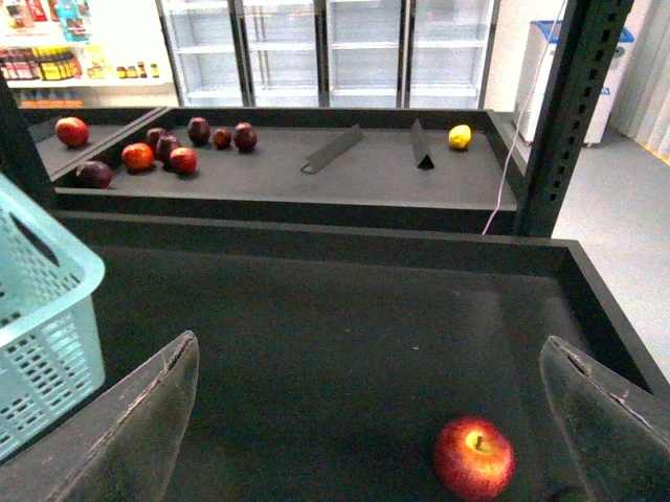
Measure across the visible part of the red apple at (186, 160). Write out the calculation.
Actual span ≈ 7.7 cm
Endpoints: (170, 160), (197, 160)
Span in pixels = 197 - 170 = 27 px
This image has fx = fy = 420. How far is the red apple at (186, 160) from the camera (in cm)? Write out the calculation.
Depth = focal length × actual span / span in pixels = 420 × 7.7 / 27 = 119.8 cm
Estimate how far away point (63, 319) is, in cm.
41.3
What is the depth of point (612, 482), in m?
0.078
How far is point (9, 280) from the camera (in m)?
0.600
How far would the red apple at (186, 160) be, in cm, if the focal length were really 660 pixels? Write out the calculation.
Depth = focal length × actual span / span in pixels = 660 × 7.7 / 27 = 188.2 cm
